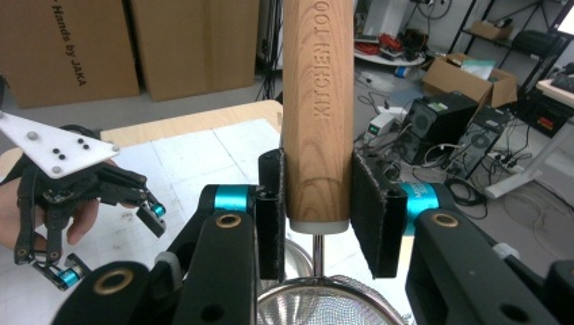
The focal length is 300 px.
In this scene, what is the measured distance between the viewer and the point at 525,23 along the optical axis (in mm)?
2599

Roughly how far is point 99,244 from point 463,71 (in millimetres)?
2729

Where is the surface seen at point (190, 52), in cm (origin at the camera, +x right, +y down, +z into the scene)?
(-58.9, -67.2, 179.2)

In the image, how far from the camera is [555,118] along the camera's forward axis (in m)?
2.384

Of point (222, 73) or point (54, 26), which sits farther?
point (222, 73)

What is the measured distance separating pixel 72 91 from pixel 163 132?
4.691 ft

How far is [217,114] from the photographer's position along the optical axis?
73.2cm

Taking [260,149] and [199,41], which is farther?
[199,41]

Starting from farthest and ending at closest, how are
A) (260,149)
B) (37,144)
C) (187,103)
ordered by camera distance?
(187,103), (260,149), (37,144)

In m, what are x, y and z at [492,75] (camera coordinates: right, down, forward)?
(1.745, -0.739, 2.479)

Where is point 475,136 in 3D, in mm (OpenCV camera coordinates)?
(1024, -141, 1583)

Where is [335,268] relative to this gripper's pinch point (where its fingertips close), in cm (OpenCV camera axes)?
(6.2, 15.0, 31.9)

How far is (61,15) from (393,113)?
2109 mm

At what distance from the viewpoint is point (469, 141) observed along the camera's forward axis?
63.39 inches

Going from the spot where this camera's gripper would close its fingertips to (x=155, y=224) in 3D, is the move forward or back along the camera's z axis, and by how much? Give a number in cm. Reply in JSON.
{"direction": "forward", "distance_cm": 21.8}

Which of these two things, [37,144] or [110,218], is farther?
[110,218]

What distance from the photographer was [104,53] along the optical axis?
1635 mm

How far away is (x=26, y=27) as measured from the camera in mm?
1392

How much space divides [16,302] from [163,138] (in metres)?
0.342

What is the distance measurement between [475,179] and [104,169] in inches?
77.31

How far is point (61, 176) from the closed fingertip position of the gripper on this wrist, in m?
0.260

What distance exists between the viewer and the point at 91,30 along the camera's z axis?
1535 mm

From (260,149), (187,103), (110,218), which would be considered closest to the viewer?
(110,218)

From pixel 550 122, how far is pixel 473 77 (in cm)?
79.4

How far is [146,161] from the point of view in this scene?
54.9 cm

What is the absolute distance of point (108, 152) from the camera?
0.274 meters

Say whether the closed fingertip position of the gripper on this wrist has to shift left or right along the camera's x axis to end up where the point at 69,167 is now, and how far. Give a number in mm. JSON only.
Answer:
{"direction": "left", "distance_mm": 202}
